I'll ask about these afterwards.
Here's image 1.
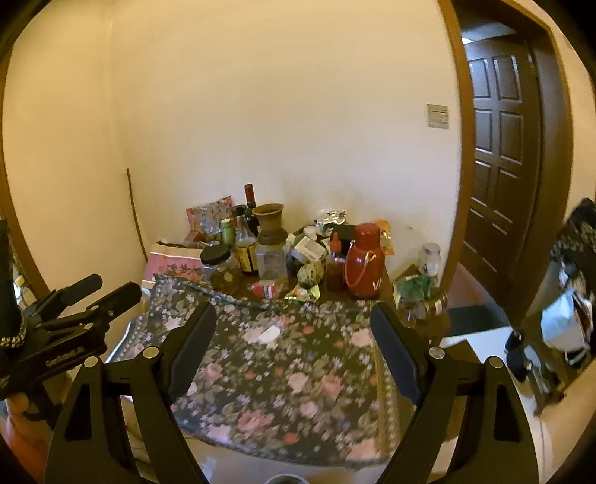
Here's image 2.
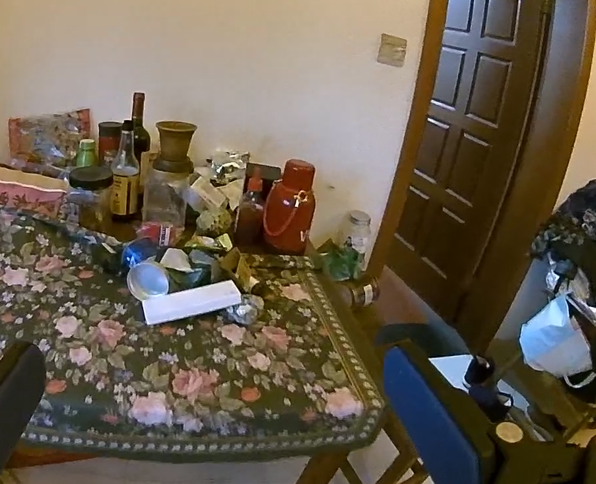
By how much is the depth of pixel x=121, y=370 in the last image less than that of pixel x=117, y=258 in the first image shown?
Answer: 409 mm
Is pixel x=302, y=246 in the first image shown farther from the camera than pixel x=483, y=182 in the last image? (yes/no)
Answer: no
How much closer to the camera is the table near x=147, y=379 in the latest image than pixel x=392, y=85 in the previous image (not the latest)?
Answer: 86 mm
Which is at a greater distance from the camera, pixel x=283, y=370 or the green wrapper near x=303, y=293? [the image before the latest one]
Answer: the green wrapper near x=303, y=293
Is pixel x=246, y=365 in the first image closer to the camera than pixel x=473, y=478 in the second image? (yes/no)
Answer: no
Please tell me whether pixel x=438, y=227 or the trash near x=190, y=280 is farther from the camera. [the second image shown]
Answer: pixel x=438, y=227
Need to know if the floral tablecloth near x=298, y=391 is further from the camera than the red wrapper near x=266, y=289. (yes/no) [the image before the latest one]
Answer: no
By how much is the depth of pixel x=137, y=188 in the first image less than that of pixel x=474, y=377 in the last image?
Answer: 681 mm
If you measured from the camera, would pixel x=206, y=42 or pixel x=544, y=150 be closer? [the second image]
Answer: pixel x=206, y=42
